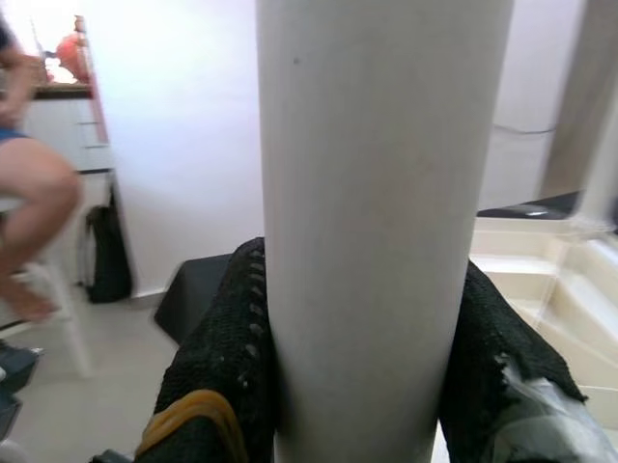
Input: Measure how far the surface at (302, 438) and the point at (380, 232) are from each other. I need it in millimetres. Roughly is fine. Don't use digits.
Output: Forty-one millimetres
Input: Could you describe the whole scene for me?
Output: A white cylindrical object fills the middle of the view, with dark fabric-covered gripper fingers on either side of it. Behind it is a bright room with white walls and a pale floor, where a person with bare legs is partly visible on the left near a dark bag. On the right there is a cream-coloured structure with open compartments.
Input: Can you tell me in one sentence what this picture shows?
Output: A smooth white cylinder stands upright between two dark, fabric-covered gripper fingers, with a bright indoor room behind it.
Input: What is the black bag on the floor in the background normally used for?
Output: It is normally used for carrying personal belongings.
